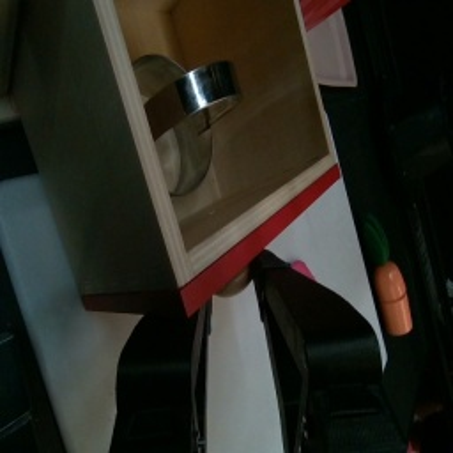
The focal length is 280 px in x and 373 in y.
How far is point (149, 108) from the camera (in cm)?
10.6
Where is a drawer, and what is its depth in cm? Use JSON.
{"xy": [133, 245], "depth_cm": 8.0}
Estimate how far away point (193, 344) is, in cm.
7.7
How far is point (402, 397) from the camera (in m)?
0.411
